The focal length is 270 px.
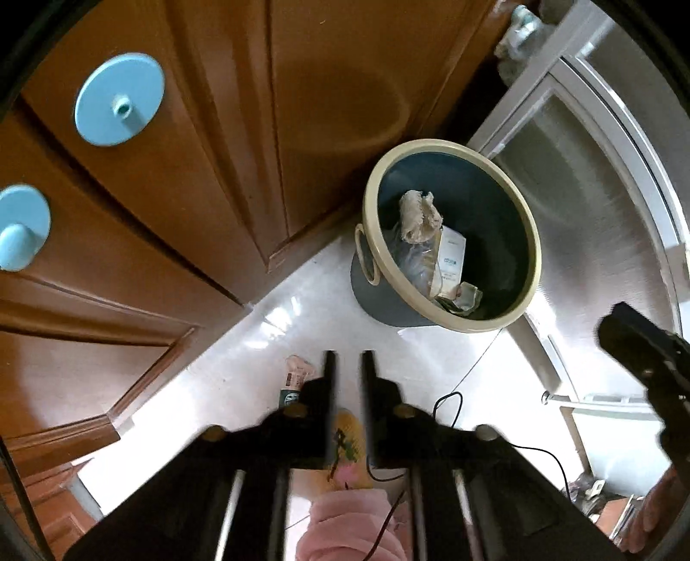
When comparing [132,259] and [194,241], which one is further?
[194,241]

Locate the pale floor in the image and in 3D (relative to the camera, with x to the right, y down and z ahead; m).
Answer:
[242, 345], at (-0.177, 0.089, 0.432)

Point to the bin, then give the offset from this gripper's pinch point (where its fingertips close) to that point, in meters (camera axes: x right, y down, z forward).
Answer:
(431, 145), offset (0.105, -0.214, 0.145)

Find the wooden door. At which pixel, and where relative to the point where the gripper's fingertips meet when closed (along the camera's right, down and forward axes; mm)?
(301,129), offset (-30, -150, 30)

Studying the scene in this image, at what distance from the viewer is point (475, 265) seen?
0.376 m

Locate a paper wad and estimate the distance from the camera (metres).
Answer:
(416, 215), 0.334 metres

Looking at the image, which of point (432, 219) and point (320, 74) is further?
point (432, 219)

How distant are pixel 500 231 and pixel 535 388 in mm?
430

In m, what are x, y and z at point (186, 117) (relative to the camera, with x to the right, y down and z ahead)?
(-0.071, -0.079, 0.085)

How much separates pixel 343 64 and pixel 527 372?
640 millimetres

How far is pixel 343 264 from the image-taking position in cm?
48.6

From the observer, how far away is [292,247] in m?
0.357

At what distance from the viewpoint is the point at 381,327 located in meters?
0.476

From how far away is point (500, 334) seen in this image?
1.629 ft

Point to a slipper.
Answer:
(345, 431)

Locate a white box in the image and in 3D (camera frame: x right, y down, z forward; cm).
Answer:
(451,258), at (15.6, -5.1, 36.6)

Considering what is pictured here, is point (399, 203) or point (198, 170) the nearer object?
point (198, 170)

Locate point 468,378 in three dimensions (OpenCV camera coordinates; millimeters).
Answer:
(249, 171, 477)

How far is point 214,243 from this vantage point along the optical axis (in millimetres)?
198

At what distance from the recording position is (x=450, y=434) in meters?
0.066

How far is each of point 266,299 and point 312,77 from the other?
38.1 cm

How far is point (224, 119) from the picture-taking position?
0.345ft

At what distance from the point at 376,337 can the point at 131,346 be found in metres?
0.384
